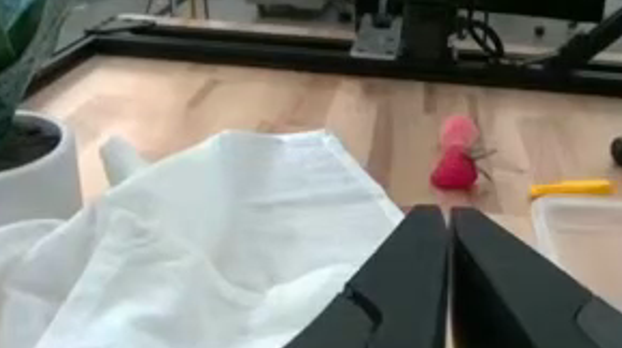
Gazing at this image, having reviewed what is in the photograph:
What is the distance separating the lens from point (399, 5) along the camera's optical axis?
0.83m

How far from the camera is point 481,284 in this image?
81mm

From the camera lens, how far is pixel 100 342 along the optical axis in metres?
0.34

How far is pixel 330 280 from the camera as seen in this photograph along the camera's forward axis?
16.25 inches

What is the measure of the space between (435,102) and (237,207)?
29.1cm

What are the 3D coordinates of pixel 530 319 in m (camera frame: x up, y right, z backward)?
(-0.014, 0.022, -0.068)

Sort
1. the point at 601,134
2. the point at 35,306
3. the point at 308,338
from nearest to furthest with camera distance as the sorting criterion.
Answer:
the point at 308,338, the point at 35,306, the point at 601,134

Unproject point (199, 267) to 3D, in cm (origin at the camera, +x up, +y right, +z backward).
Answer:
(-4.9, -5.8, -38.6)

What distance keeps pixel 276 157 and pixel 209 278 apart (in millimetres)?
169

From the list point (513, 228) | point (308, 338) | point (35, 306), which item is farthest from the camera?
point (513, 228)

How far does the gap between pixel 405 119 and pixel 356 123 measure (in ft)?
0.16

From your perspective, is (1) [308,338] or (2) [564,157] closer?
(1) [308,338]

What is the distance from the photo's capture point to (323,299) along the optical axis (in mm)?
399

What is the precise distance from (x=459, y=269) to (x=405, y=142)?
1.665 feet

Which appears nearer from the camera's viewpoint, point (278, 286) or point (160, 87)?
point (278, 286)

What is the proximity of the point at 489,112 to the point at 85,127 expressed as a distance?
0.36m

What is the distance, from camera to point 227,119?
24.75 inches

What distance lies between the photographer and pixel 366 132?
1.993ft

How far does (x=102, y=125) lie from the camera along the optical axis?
1.996ft

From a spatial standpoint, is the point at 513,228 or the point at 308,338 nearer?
the point at 308,338

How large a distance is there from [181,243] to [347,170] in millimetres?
174

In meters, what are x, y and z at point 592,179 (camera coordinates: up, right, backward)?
(-0.005, 0.226, -0.540)

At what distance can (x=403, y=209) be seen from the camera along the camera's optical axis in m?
0.49
